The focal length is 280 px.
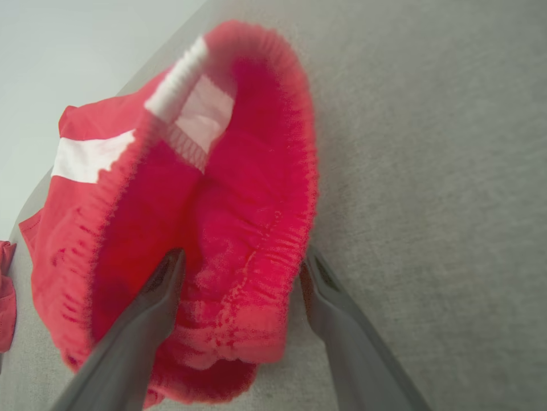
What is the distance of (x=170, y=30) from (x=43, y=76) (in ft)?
0.899

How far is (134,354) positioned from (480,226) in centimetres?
9.9

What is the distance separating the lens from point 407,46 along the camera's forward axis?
0.120m

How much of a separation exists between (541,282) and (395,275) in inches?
1.34

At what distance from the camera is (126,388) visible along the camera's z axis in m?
0.055

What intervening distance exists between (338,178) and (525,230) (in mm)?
56

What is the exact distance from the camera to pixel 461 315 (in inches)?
3.17

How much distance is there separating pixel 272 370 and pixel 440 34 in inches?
5.51

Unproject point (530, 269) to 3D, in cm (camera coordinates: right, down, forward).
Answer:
(6.6, 1.7, 7.7)

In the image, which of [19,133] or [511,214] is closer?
[511,214]

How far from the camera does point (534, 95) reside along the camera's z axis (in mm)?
91

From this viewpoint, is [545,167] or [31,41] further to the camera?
[31,41]

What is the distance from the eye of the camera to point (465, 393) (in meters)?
0.074

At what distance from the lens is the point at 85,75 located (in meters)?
0.511

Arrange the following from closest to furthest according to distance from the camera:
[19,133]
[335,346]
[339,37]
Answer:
1. [335,346]
2. [339,37]
3. [19,133]

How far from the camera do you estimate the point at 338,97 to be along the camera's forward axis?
0.129 m

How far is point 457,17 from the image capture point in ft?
0.372

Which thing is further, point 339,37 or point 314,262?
point 339,37

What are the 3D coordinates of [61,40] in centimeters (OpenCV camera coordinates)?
(-36.4, -28.6, 45.3)

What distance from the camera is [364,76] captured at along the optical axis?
126 millimetres

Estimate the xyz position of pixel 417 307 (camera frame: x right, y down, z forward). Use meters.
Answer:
(0.043, 0.031, 0.086)

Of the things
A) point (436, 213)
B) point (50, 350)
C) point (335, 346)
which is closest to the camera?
point (335, 346)

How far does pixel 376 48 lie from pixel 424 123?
46 millimetres
